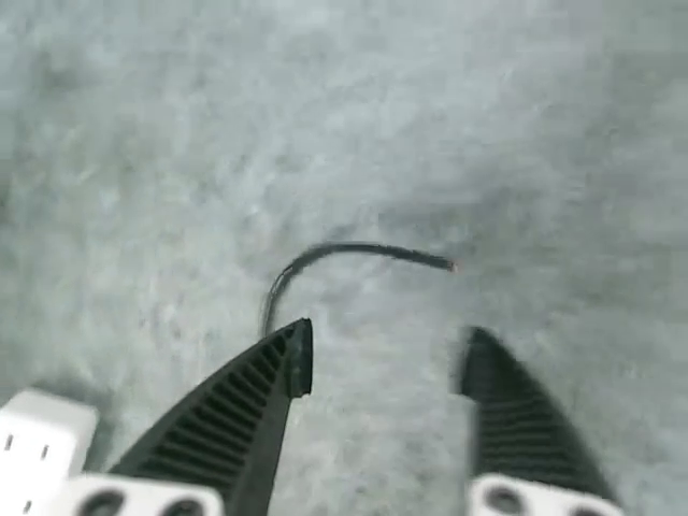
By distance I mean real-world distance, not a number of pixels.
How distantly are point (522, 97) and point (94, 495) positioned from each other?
166mm

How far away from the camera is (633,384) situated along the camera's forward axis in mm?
191

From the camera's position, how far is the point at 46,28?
0.16m

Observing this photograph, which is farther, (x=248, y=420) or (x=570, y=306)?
(x=570, y=306)

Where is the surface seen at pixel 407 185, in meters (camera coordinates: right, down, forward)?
(0.025, -0.024, 0.174)

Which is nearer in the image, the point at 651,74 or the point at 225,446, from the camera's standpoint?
the point at 225,446

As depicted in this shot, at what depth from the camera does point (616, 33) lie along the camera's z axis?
16.6cm

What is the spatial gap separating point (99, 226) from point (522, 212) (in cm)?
15.1

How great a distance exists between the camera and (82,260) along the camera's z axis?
0.17m

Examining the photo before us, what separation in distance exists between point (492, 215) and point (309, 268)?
0.228 ft

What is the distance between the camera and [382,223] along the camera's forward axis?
0.18 meters

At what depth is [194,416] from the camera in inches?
3.62

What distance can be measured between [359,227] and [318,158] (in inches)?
1.12

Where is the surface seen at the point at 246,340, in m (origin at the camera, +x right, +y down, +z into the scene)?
(-0.034, 0.033, 0.182)

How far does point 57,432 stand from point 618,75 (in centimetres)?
23.4

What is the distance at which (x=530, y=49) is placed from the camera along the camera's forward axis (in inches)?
6.55

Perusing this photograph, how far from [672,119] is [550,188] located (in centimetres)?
4.8

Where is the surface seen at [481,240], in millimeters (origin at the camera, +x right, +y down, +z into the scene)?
(52, -4, 179)

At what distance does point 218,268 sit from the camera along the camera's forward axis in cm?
17.7

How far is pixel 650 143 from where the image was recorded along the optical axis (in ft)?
0.57

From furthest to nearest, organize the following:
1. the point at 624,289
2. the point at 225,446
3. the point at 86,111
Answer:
1. the point at 624,289
2. the point at 86,111
3. the point at 225,446

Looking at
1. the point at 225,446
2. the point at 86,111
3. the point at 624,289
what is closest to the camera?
the point at 225,446
